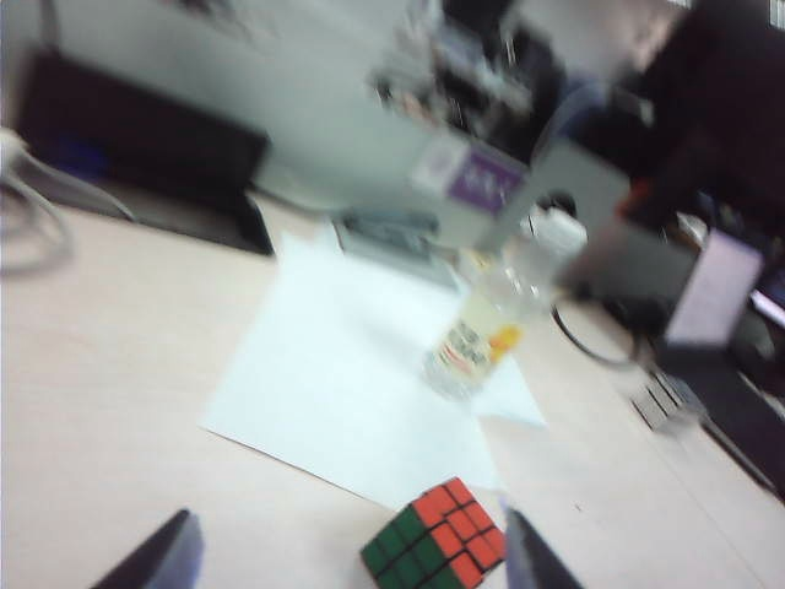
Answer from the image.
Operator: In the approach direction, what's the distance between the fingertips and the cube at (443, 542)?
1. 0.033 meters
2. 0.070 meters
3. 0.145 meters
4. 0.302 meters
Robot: 3
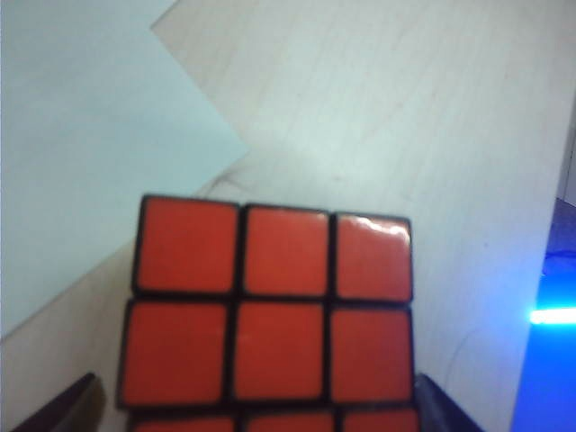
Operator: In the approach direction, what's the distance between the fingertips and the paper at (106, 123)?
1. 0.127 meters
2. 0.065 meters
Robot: 2
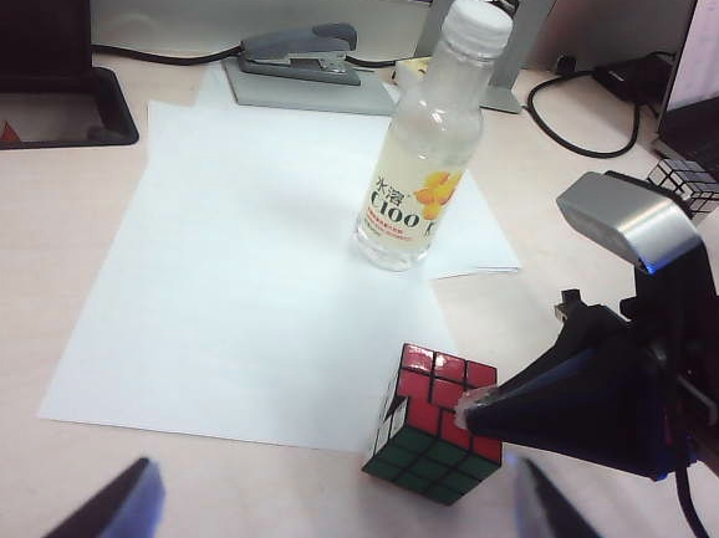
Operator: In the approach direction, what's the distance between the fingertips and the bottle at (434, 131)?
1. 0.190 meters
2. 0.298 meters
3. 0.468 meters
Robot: 2
